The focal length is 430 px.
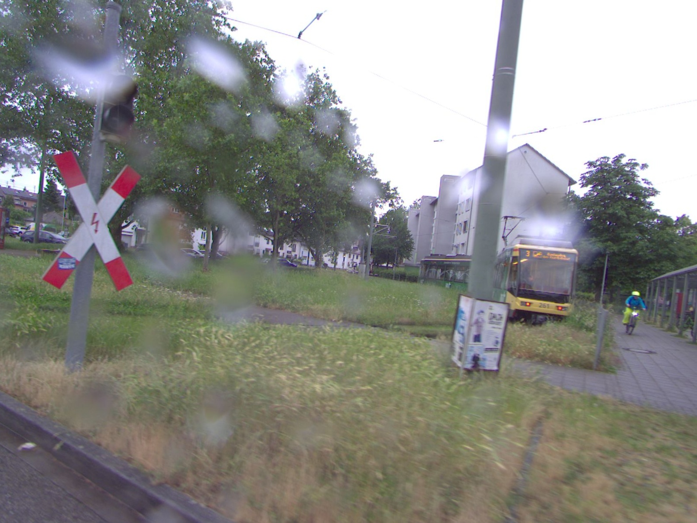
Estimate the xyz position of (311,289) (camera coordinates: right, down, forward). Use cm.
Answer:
(-153, 107, 1725)

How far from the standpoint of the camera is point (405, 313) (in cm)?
1316

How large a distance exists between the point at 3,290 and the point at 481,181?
8.80m

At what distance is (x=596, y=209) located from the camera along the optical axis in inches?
1388

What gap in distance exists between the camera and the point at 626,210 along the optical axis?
117 ft

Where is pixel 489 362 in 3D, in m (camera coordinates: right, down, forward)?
(1.83, 1.26, 5.65)

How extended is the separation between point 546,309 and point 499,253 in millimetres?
11010

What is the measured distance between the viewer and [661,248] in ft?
108

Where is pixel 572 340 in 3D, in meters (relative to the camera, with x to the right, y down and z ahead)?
(4.56, 1.56, 9.00)

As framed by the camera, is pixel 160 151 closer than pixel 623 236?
Yes

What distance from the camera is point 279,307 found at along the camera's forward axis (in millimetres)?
12080

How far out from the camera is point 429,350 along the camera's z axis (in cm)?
611

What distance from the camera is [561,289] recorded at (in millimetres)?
17763

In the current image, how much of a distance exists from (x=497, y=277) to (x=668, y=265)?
3372 centimetres

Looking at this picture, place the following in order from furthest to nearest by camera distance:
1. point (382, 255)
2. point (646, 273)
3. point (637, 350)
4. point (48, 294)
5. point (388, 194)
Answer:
1. point (382, 255)
2. point (388, 194)
3. point (646, 273)
4. point (637, 350)
5. point (48, 294)

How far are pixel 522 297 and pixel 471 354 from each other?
11.3 m

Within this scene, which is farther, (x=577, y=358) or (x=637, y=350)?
(x=637, y=350)

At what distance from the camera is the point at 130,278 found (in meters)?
4.28

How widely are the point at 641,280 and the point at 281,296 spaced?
3238cm

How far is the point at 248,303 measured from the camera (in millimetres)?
12478

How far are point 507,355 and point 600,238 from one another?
1390 inches

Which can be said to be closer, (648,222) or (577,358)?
(577,358)

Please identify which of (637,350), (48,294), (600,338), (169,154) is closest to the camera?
(48,294)
